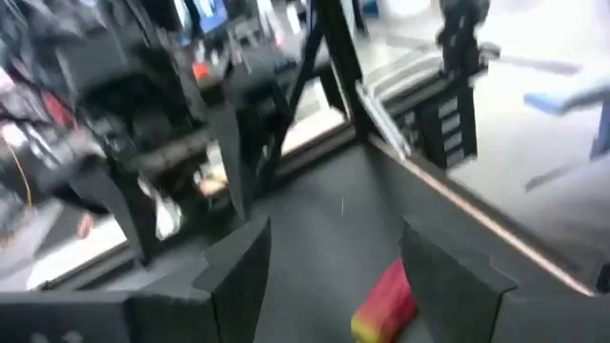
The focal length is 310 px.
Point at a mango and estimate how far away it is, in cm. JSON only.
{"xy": [386, 305], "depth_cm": 28.8}
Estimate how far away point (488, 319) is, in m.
0.06
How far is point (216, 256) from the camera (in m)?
0.07
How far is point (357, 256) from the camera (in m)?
0.38
